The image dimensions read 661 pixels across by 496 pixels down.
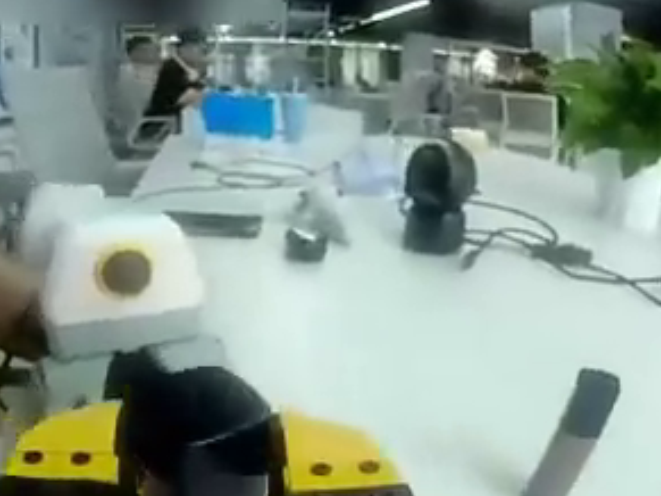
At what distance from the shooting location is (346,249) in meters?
0.598

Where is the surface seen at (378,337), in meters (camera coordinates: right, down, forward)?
(0.041, 0.075, 0.399)

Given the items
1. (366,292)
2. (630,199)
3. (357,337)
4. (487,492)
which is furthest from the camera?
(630,199)

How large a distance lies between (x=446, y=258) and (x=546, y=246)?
15.1cm

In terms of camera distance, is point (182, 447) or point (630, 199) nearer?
point (182, 447)

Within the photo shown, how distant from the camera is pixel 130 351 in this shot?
214 millimetres

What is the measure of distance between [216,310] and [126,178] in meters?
1.059

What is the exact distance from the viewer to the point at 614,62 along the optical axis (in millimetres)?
680

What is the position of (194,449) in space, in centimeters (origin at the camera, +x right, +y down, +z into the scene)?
(-2.6, 4.2, 9.1)

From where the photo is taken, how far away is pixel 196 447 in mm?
91

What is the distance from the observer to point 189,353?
22.1cm

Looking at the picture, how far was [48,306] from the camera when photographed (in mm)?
183

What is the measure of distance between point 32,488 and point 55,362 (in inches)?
5.97

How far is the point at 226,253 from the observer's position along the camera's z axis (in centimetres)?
55.4

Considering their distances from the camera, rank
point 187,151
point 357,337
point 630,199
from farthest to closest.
1. point 187,151
2. point 630,199
3. point 357,337

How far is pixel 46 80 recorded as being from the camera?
1070 millimetres

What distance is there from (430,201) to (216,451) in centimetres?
52.1

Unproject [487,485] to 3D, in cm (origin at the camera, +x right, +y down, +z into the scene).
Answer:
(9.5, 13.5, 24.2)

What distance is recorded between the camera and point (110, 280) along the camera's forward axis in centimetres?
19.6

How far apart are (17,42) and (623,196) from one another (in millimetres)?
3061

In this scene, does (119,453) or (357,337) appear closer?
(119,453)

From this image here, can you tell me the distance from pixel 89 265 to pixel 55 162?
1.059 m
